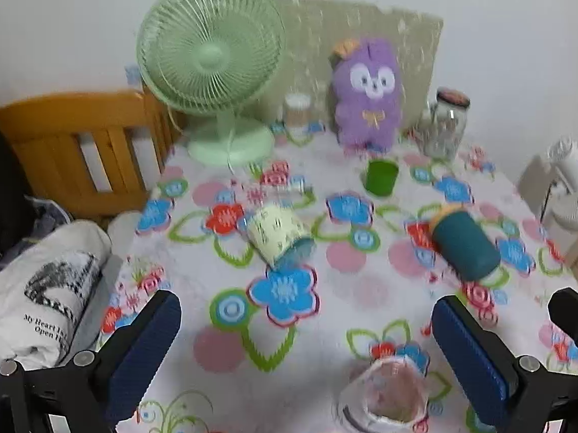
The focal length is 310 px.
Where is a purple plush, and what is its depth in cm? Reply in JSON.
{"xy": [367, 82], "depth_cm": 55.5}
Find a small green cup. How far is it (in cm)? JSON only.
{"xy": [381, 175], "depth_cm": 47.7}
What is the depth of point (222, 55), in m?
0.38
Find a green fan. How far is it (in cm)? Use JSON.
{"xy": [209, 47], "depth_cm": 36.5}
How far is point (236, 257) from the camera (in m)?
0.39
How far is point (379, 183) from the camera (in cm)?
48.7
